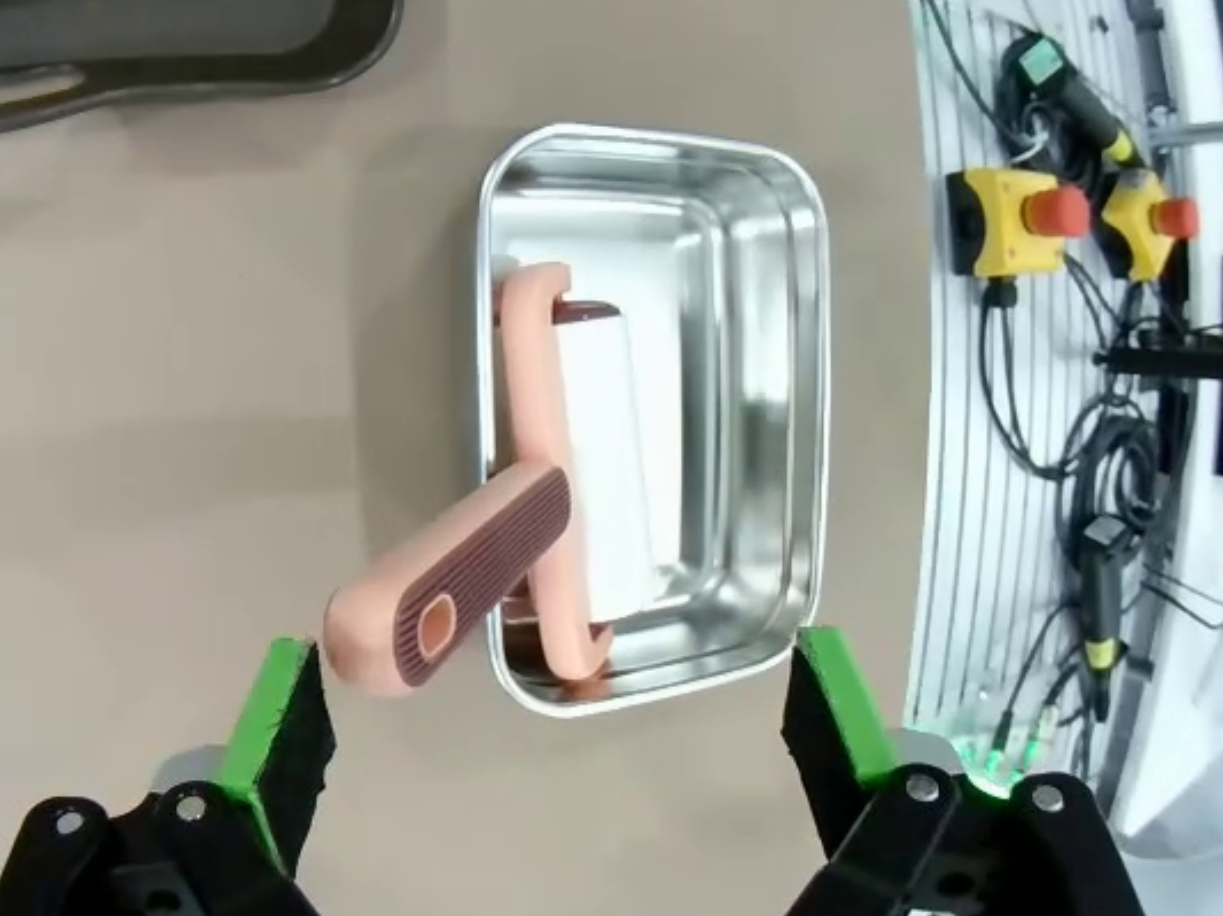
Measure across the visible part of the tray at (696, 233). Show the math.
Real span ≈ 18.5 cm
Edge pixels: (651, 132), (651, 699)
Apparent span = 699 - 132 = 567 px
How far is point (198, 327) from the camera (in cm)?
25.6
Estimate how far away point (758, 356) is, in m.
0.311
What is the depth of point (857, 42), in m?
0.344
